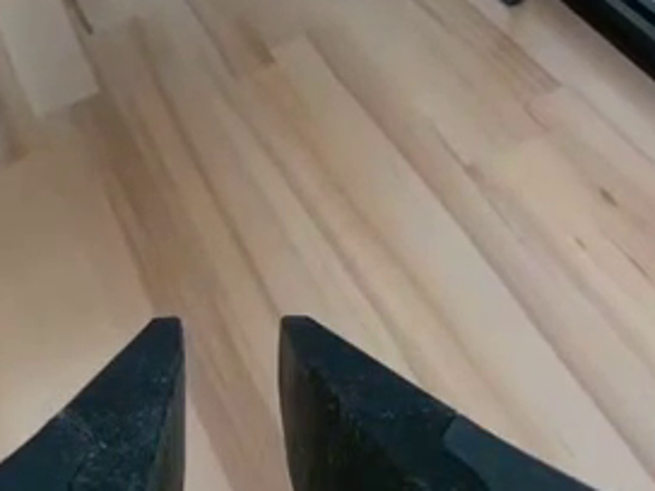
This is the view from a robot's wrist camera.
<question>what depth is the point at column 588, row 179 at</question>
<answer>39.4 cm</answer>
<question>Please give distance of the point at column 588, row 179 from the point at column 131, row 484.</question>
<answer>36.2 cm</answer>
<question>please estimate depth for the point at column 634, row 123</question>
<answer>41.2 cm</answer>
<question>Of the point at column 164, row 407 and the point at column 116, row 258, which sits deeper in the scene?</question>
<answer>the point at column 116, row 258</answer>
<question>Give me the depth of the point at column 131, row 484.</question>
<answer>6.2 cm</answer>
